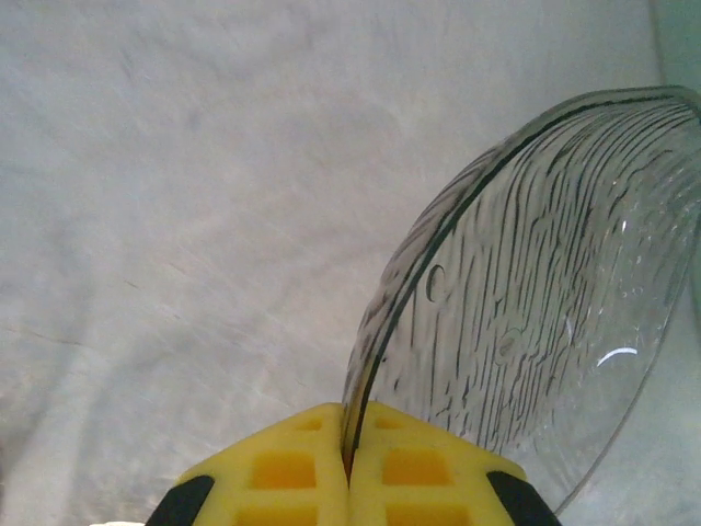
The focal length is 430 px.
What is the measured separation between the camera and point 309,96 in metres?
0.21

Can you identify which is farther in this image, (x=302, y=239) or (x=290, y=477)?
(x=302, y=239)

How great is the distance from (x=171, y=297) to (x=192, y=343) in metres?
0.03

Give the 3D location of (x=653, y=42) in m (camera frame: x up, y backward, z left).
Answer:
(0.113, -0.217, -0.158)

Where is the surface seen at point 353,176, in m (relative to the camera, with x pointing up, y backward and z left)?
(0.044, -0.216, -0.005)

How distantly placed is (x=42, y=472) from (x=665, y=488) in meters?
0.33

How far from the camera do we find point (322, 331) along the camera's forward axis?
0.717 feet

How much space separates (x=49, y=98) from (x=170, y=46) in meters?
0.07

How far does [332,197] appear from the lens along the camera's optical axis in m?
0.22

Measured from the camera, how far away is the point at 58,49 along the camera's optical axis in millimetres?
210

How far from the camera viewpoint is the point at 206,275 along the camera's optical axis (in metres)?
0.22

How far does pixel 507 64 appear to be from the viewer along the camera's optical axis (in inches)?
8.51

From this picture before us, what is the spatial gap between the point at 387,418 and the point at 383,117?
169 millimetres

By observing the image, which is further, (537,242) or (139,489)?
(139,489)

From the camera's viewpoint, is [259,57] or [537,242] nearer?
[537,242]

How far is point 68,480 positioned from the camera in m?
0.22

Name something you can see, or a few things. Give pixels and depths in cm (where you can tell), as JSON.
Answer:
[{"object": "clear plate", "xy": [526, 318]}, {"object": "countertop", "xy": [165, 219], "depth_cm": 21.4}]

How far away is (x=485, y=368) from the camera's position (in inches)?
4.90
